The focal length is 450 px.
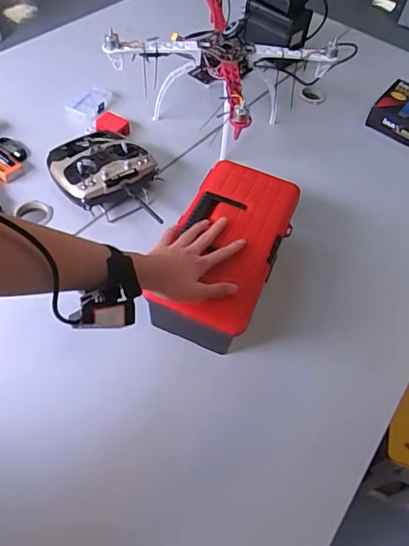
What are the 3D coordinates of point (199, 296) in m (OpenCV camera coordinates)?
(-0.007, 0.030, 0.602)

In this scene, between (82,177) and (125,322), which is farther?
(82,177)

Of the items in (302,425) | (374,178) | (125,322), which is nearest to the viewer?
(125,322)

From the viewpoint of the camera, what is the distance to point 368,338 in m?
0.74

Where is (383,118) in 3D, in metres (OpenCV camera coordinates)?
(0.416, -0.358, 1.032)

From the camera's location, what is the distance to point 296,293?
788mm

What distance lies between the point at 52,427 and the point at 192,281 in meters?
0.29

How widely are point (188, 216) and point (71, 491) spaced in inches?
16.37

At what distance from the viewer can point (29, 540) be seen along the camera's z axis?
0.57 meters

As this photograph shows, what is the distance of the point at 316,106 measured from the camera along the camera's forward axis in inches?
43.83

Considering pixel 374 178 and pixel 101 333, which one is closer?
pixel 101 333

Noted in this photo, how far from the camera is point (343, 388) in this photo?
0.69 m

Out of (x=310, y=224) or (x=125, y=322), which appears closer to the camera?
(x=125, y=322)

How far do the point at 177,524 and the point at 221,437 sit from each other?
122mm

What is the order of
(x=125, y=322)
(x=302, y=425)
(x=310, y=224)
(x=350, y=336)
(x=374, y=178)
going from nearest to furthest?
(x=125, y=322) → (x=302, y=425) → (x=350, y=336) → (x=310, y=224) → (x=374, y=178)

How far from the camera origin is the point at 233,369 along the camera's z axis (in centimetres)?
70.6

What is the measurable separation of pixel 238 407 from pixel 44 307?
0.33 metres

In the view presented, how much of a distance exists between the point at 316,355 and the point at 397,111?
0.64 meters

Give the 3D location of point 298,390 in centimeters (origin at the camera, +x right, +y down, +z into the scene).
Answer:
(14.0, 17.4, 69.0)

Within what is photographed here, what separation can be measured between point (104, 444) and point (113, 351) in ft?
0.43

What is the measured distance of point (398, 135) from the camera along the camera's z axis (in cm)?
103.3

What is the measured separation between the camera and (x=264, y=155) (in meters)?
1.01

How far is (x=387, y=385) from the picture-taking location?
0.69 m
